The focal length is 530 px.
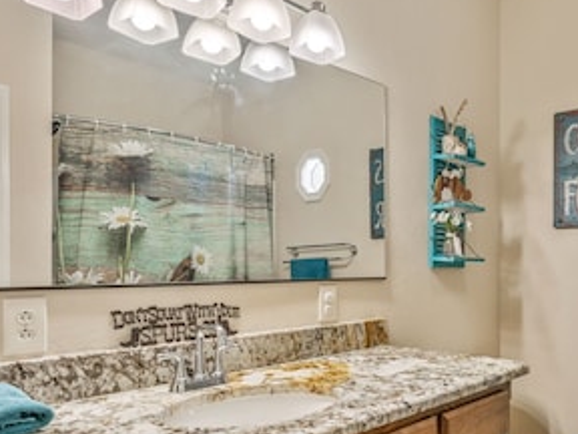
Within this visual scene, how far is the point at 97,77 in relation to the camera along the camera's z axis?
144cm

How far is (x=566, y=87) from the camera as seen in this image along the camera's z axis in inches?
87.2

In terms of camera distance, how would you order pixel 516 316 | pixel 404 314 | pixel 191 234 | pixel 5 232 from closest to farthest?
pixel 5 232
pixel 191 234
pixel 404 314
pixel 516 316

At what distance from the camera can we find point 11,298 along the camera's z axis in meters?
1.26

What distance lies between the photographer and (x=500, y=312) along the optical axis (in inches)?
94.0

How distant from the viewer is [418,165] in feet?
6.79

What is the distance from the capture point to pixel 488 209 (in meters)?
2.38

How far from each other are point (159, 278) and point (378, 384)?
603 mm

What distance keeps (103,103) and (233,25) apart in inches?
16.2

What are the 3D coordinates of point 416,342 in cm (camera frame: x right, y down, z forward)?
(49, 48, 198)

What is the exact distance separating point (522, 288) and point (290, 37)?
1.49m

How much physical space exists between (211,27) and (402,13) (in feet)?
2.77

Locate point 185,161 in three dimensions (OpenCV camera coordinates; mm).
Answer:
(-243, -135, 1525)

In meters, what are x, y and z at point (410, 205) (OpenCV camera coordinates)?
(0.47, -0.04, 2.02)

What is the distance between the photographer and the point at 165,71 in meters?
1.54

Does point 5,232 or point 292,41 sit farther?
point 292,41

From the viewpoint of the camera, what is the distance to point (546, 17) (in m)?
2.33

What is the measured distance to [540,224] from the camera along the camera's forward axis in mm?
2254

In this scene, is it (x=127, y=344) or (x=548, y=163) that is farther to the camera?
(x=548, y=163)

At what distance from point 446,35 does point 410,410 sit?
1.73m

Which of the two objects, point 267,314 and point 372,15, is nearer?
point 267,314

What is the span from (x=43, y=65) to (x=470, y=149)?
1.52m

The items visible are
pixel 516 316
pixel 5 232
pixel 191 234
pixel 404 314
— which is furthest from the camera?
pixel 516 316
